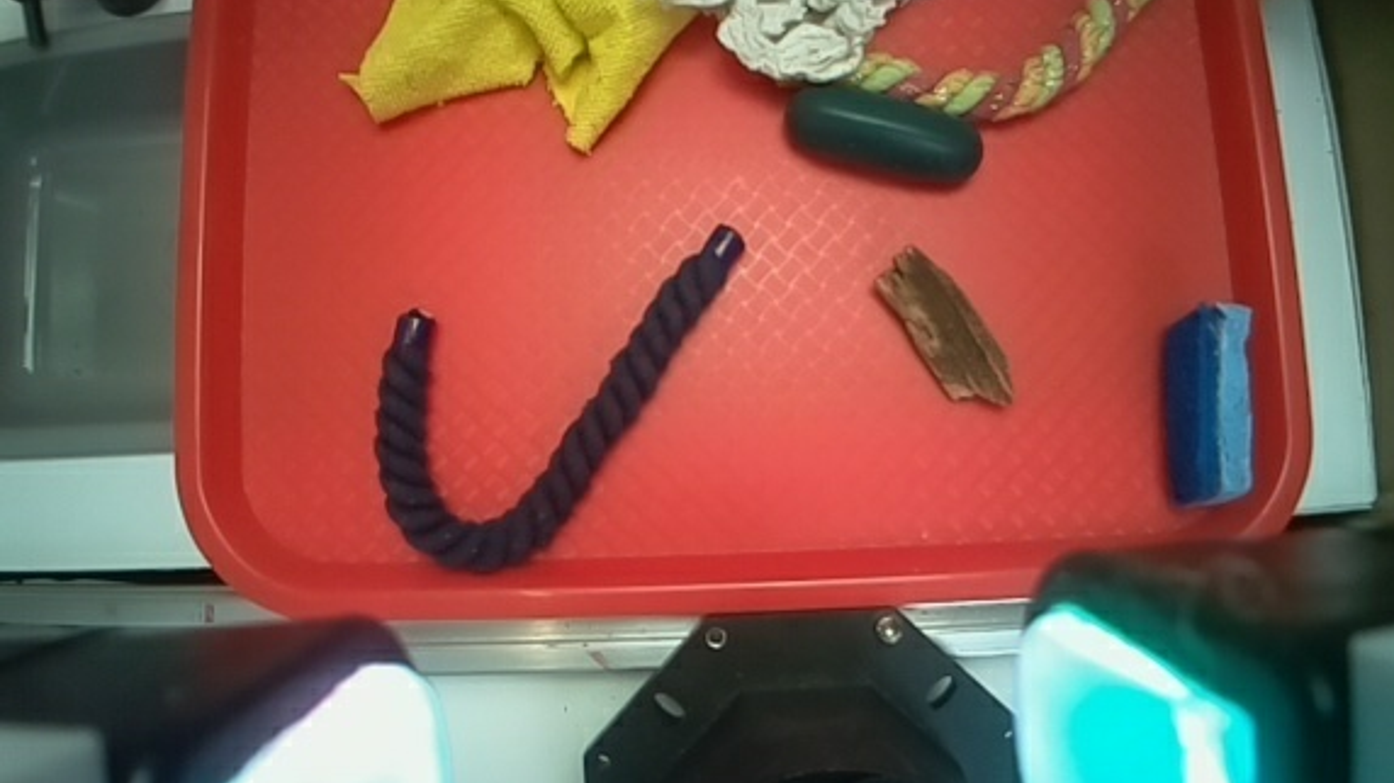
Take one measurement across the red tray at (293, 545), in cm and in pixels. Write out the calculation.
Real size ≈ 40.4 cm
Edge pixels: (180, 227), (1284, 196)
Size in pixels = √((1284 - 180)² + (227 - 196)²) = 1104 px
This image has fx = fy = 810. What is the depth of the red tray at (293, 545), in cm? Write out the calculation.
Distance from the camera = focal length × real size / size in pixels = 810 × 40.4 / 1104 = 29.6 cm
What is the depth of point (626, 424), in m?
0.28
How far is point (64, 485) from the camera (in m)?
0.29
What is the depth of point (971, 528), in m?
0.28
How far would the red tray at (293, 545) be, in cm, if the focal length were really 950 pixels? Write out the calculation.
Distance from the camera = focal length × real size / size in pixels = 950 × 40.4 / 1104 = 34.8 cm
